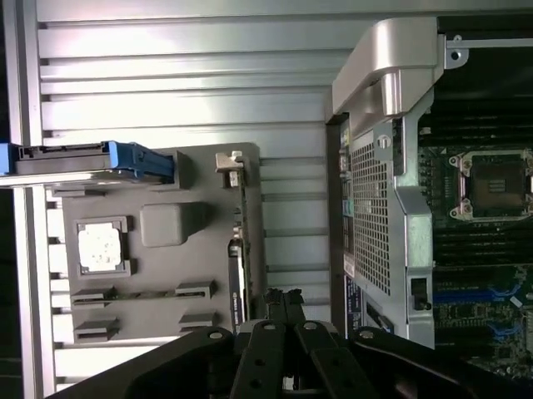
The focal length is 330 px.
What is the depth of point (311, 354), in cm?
8.9
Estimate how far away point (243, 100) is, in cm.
36.3
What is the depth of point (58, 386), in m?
0.374
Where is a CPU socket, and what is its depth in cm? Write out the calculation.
Location: (495, 178)
Endpoints: (490, 151), (490, 221)
Size in pixels = 221 − 151 = 70 px
Actual size ≈ 7.5 cm
Distance = focal length × actual size / size in pixels = 330 × 7.5 / 70 = 35.4 cm
